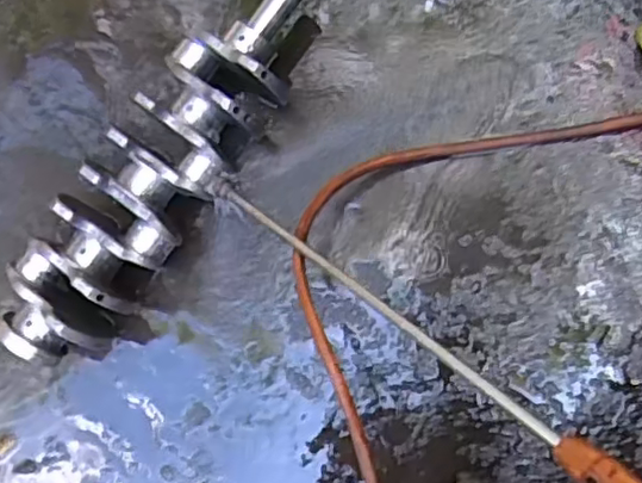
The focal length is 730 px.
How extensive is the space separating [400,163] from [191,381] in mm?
380

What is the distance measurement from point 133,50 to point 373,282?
0.455 meters

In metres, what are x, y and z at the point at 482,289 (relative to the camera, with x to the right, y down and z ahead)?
(0.199, 0.059, 0.892)

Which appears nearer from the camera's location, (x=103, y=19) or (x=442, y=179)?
(x=442, y=179)

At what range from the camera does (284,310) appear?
918mm

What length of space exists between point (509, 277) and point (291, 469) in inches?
14.07

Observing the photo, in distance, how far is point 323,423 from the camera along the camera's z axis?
0.904 metres

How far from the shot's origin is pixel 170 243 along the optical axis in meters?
0.869

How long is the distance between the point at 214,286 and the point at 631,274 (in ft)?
1.671

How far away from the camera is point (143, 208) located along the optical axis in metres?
0.855

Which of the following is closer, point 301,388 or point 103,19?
point 301,388

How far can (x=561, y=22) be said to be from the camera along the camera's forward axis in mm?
892

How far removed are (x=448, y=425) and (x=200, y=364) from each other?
0.316m

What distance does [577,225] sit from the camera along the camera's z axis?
2.884 ft

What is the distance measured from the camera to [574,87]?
886 mm

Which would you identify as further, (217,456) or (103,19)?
(103,19)

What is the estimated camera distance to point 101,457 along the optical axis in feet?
3.067

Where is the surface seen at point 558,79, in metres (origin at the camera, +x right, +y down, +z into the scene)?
(0.293, -0.200, 0.889)

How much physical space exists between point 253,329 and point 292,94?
1.019ft

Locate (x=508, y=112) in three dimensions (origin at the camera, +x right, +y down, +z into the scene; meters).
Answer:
(0.232, -0.160, 0.894)

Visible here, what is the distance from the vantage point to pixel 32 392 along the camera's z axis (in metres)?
0.958
